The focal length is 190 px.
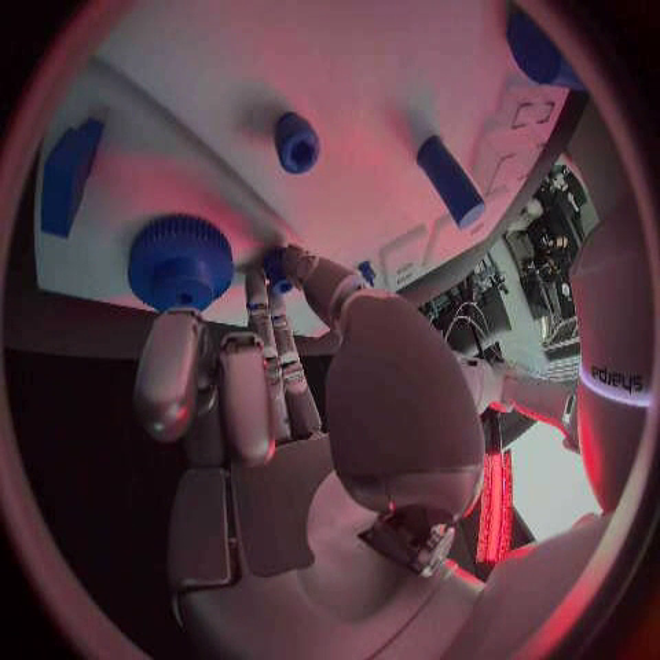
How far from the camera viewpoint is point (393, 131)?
0.206 ft

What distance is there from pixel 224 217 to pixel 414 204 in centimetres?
13.4

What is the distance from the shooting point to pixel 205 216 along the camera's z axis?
0.246ft

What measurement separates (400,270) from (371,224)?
114 millimetres

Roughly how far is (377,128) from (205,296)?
4.31 inches

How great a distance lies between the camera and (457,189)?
63 mm

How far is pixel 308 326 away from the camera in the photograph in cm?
30.1

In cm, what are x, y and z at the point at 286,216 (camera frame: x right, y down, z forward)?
(-2.0, -4.8, 9.0)

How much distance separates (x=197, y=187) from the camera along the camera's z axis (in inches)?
2.38

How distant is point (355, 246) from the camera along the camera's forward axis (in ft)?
0.512

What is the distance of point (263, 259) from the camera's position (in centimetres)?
12.5

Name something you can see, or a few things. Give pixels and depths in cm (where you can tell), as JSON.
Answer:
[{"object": "round peg", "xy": [296, 142], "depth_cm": 4.5}, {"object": "flat block", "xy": [69, 178]}, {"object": "blue gear", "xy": [179, 263], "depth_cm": 7.0}, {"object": "cylinder", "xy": [450, 180], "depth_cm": 6.4}]

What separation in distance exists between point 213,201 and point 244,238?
0.031 meters

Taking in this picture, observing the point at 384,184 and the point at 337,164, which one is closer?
the point at 337,164

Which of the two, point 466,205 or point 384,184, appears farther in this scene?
point 384,184

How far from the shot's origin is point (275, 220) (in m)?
0.099

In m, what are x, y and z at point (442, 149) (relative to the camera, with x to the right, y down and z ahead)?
(0.058, -0.072, 0.064)

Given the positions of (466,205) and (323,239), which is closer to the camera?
(466,205)
